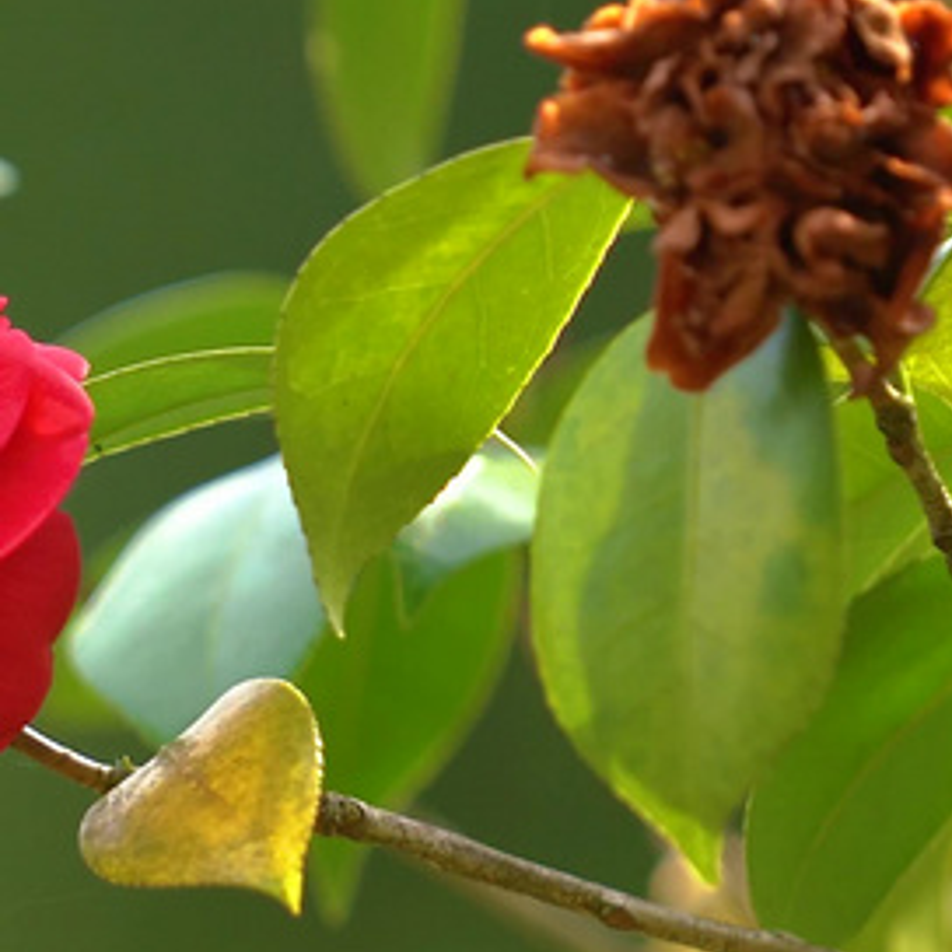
Operator: How far back from the lens is the heart-shaped yellow leaf @ (218,803)? Use centimetres. Digits only.
Robot: 51.8
Operator: How far back from the lens is the glossy leaf surface @ (687,575)? Use centimetres. Digits only.
Robot: 51.7
Operator: How far back from the lens is the spot at (614,43)? Use centimetres. Digits only.
Robot: 49.9
Operator: How far back from the lens is the spot at (418,467)? Use centimetres. Digits only.
Robot: 55.8
